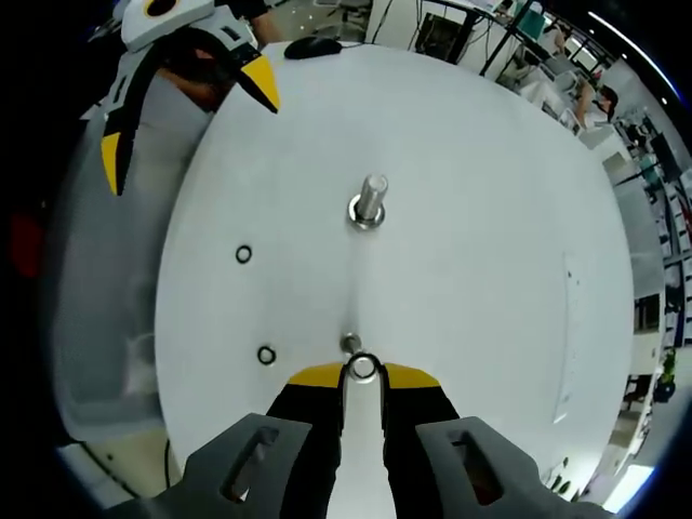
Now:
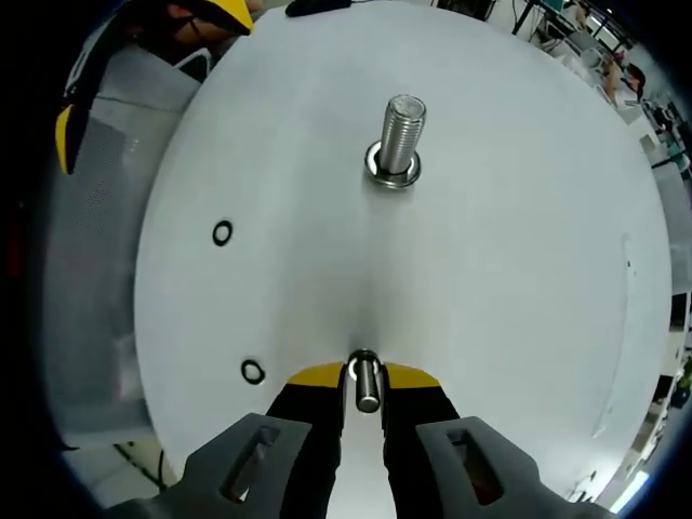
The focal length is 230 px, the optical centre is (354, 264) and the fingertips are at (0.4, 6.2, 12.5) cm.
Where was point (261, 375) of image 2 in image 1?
[273, 357]
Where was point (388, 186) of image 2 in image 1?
[362, 228]
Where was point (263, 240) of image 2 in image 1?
[274, 262]
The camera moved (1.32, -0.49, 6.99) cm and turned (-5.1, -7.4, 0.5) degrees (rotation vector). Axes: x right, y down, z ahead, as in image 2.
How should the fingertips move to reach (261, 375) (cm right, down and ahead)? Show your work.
Match in image 1: (273, 357)
Lens distortion: large, but it has little effect on this depth
Corrected for the turn = (273, 357) rotated by (5.1, 7.4, -0.5) degrees = (308, 332)
Shift in x = 308 − 261 = 47 px
Pixels from centre = 308 − 354 = -46 px
Depth = (focal length × move right − pixels from centre × move ahead) ÷ shift = (230 × 1.32 − (-46) × 6.99) ÷ 47 = (303.6 − (-321.54)) ÷ 47 = 625.14 ÷ 47 = 13.3 cm
Right of the camera ≈ -6.2 cm
Down from the camera ≈ 7.4 cm
Offset = (right, down, depth) − fingertips = (-6.2, 7.4, 13.3) − (0.4, 6.2, 12.5) = (-6.6, 1.2, 0.8) cm
Between the fingers? no
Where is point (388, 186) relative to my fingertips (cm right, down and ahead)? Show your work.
Match in image 1: (362, 228)
Lens distortion: too large to triangulate
Depth by eye ≈ 13.4 cm
Right of the camera ≈ 2.1 cm
Down from the camera ≈ -4.8 cm
Offset = (right, down, depth) − fingertips = (2.1, -4.8, 13.4) − (0.4, 6.2, 12.5) = (1.7, -11.0, 0.9) cm
Between the fingers? no
